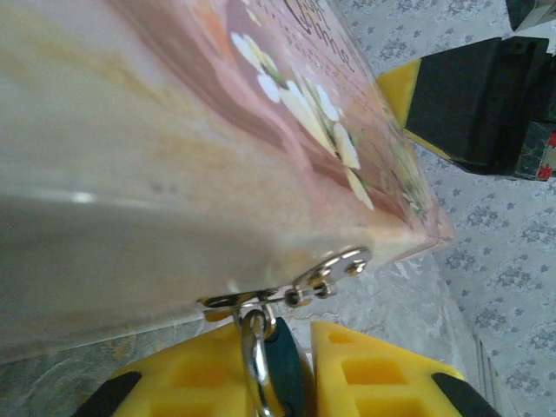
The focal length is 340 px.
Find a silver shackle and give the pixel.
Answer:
(254,343)

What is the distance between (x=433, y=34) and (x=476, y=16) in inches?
2.69

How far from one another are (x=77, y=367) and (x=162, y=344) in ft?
0.09

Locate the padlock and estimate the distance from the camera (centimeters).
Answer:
[287, 365], 6.8 centimeters

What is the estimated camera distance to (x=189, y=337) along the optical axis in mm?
121

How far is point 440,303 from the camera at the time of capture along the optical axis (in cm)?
47.4

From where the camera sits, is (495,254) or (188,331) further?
(495,254)

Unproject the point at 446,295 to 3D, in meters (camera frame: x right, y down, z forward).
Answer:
(0.262, 0.138, 0.539)

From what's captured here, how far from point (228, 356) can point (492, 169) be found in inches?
6.64

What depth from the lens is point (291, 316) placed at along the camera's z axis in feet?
0.58

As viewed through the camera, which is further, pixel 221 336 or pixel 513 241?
pixel 513 241

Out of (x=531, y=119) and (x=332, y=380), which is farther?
(x=531, y=119)

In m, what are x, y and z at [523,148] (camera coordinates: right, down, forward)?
(0.103, -0.026, 0.144)

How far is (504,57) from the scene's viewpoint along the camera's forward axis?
16.6 cm

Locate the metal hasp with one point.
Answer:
(334, 265)

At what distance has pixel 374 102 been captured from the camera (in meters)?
0.14

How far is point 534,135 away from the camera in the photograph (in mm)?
143

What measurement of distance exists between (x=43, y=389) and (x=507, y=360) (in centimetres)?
73.2

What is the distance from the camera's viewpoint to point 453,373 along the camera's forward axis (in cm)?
6.3

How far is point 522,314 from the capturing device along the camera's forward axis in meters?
0.59
